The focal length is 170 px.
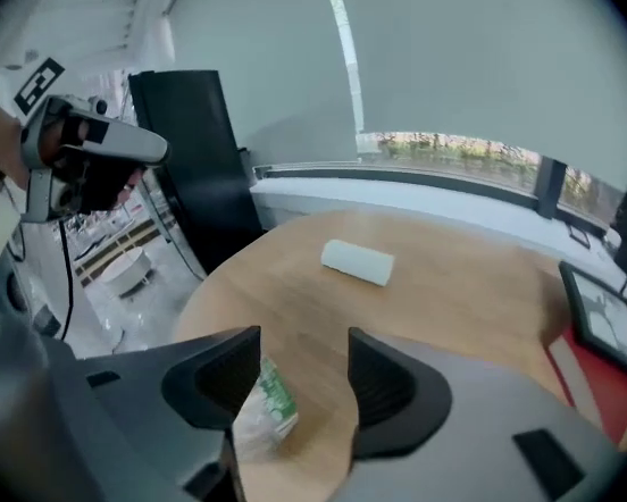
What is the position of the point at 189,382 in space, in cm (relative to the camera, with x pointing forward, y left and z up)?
(3.9, 3.9, -4.2)

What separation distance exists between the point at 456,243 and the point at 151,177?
992mm

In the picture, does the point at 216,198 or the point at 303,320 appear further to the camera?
the point at 216,198

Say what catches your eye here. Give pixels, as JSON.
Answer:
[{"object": "crumpled green-and-white wrapper", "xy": [266, 407]}]

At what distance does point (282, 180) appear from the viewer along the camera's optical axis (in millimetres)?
1058

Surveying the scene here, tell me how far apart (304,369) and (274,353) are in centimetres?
3.8

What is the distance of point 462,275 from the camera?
210 mm

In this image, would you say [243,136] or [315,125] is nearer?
[315,125]

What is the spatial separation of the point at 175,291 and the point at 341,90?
1.411 metres

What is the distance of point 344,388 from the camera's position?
13.3cm

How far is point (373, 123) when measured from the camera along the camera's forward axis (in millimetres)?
577

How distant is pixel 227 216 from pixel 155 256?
127.5cm

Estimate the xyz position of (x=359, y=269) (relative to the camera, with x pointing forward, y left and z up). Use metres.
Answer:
(0.241, -0.066, -0.027)

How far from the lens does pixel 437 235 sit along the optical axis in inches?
11.66

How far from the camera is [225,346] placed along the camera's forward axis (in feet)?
0.206

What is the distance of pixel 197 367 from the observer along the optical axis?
4.5 cm

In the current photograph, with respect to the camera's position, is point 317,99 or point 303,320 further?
point 317,99

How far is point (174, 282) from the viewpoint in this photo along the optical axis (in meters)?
0.972
